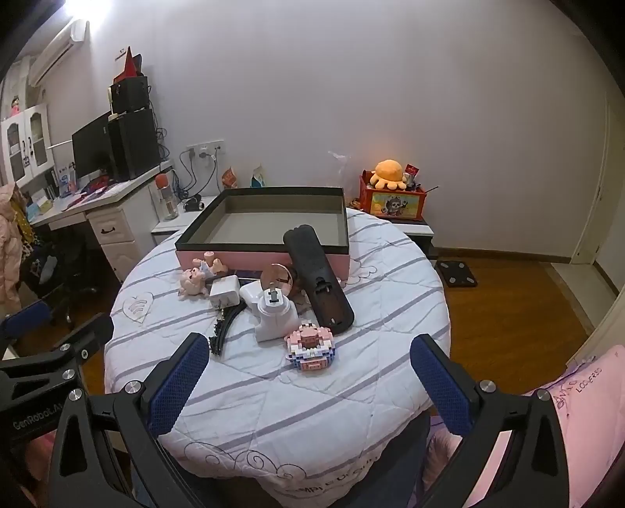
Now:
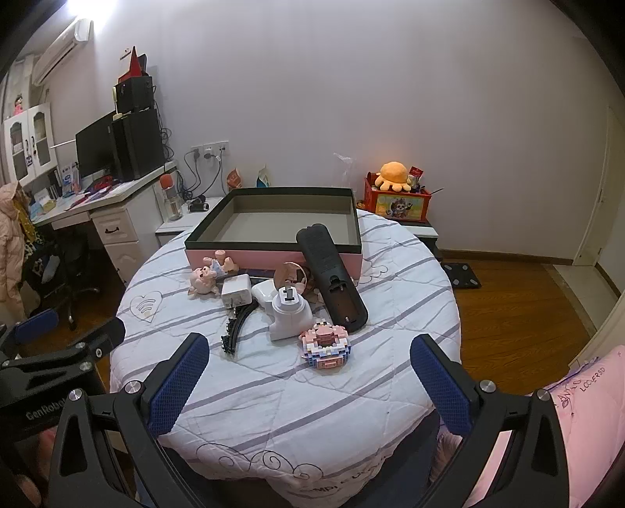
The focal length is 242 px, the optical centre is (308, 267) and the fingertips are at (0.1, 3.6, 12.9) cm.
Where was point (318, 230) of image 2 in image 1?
[305, 231]
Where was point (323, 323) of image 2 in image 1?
[308, 325]
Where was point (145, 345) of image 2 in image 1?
[137, 345]
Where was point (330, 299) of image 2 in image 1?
[316, 300]
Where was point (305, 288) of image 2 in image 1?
[292, 290]
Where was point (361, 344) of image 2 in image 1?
[347, 346]
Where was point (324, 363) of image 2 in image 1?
[308, 364]
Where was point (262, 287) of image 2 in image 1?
[250, 288]
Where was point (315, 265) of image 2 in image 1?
[302, 266]
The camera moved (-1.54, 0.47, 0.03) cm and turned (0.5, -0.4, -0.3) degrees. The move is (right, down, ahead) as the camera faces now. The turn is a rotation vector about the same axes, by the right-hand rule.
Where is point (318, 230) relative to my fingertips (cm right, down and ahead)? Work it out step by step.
In image 1: (305, 231)
Lens distortion: small
With the camera's turn undone = (305, 231) rotated by (-0.5, 0.4, 0.3) degrees = (307, 233)
Parallax in x = 307 - 318 = -11 px
Pixels from centre = 307 - 308 = -1 px
Depth = (focal length * move right - pixels from centre * move ahead) / parallax = (242 * (-1.54) - (-1) * 0.03) / (-11) = (-372.68 - (-0.03)) / (-11) = -372.65 / (-11) = 33.9 cm
Right of the camera: about 1.5 cm
Down from the camera: about -5.3 cm
From the fingertips = (right, down, depth) - fingertips = (1.5, -5.3, 33.9) - (0.1, 3.6, 12.9) = (1.4, -8.9, 21.0) cm
Between the fingers? no
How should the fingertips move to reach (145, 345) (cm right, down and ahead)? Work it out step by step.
In image 1: (137, 345)
Lens distortion: too large to triangulate
Estimated depth: about 26.1 cm
Right of the camera: about -22.0 cm
Down from the camera: about 10.5 cm
From the fingertips = (right, down, depth) - fingertips = (-22.0, 10.5, 26.1) - (0.1, 3.6, 12.9) = (-22.1, 6.9, 13.2) cm
Between the fingers? no
